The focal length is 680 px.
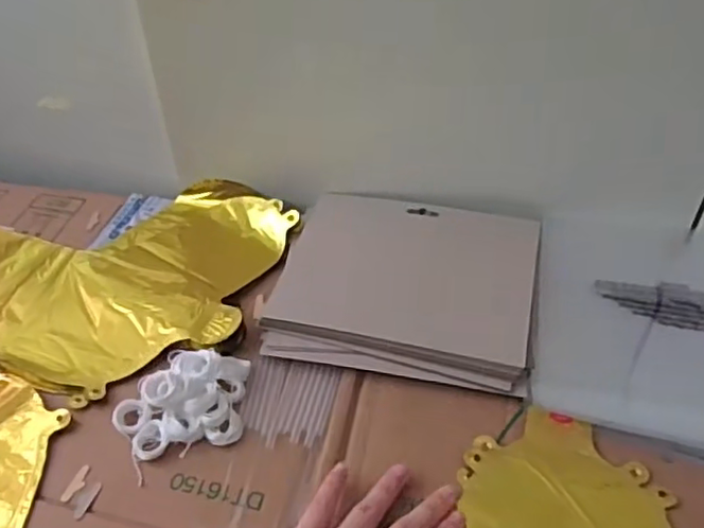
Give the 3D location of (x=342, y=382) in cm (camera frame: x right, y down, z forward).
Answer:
(-0.7, 8.7, 50.1)

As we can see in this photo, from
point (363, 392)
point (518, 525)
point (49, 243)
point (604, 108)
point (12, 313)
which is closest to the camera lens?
point (518, 525)

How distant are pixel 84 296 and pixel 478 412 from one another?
1.092 ft

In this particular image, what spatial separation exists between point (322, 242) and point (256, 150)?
17.8 cm

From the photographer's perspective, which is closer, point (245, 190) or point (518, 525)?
point (518, 525)

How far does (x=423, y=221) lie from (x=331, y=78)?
235 mm

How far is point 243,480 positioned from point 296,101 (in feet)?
1.46

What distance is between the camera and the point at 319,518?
40.1cm

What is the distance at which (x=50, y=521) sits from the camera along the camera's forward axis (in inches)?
16.36

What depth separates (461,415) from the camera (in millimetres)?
478

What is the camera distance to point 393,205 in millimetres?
628

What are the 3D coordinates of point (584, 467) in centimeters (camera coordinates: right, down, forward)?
(14.5, 12.9, 44.7)

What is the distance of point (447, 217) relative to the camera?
61.0 centimetres

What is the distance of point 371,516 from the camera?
409mm

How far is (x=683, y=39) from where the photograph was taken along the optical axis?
672mm

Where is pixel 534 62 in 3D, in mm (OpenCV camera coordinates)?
(186, -208, 736)

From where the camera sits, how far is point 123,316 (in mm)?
542

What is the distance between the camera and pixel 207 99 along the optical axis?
649 mm

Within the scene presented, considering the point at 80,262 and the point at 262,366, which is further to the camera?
the point at 80,262

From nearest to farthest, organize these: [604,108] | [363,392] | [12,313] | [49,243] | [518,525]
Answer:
[518,525] < [363,392] < [12,313] < [49,243] < [604,108]

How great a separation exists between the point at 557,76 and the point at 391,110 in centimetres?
17.0

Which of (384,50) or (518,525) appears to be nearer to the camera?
(518,525)

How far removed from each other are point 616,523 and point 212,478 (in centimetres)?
24.9
